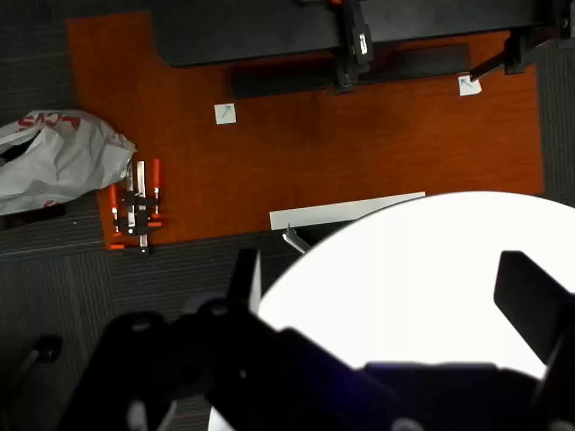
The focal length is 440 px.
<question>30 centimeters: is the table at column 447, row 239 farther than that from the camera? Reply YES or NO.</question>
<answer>YES</answer>
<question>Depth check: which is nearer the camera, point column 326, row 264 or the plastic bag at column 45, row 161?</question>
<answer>point column 326, row 264</answer>
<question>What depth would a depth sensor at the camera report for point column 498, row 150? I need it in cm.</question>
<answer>121.7 centimeters</answer>
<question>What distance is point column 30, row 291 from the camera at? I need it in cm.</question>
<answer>124.3 centimeters</answer>
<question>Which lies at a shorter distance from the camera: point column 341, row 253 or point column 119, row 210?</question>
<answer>point column 341, row 253</answer>
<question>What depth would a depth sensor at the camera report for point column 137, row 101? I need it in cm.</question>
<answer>117.8 centimeters</answer>
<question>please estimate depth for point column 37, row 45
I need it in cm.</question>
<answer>116.1 centimeters</answer>
